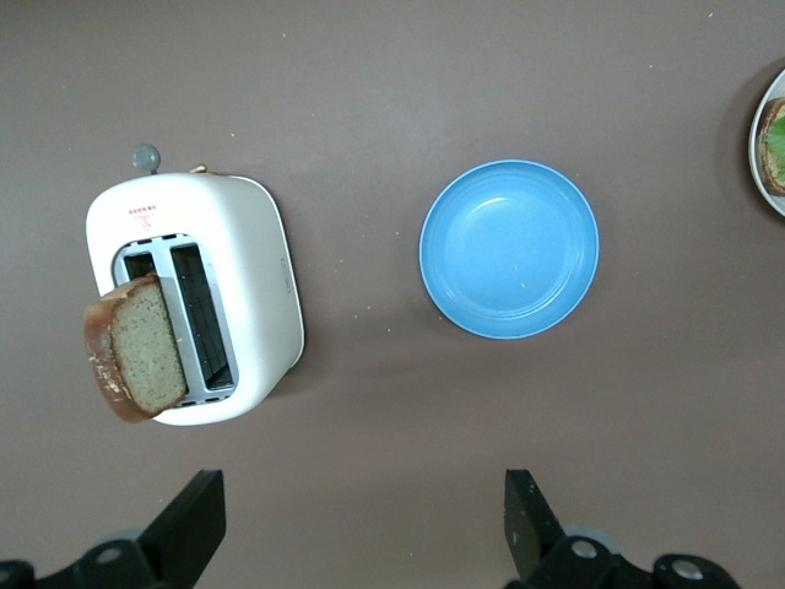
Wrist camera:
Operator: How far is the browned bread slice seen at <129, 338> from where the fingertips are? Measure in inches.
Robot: about 10.9 inches
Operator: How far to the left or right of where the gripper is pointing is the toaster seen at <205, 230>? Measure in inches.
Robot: left 5.9 inches
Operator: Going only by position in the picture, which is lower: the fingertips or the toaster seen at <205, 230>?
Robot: the fingertips
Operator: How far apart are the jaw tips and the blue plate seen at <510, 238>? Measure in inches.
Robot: about 16.6 inches
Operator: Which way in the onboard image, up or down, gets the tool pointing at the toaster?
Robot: up
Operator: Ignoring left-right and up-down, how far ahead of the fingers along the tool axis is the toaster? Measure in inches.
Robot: about 9.4 inches
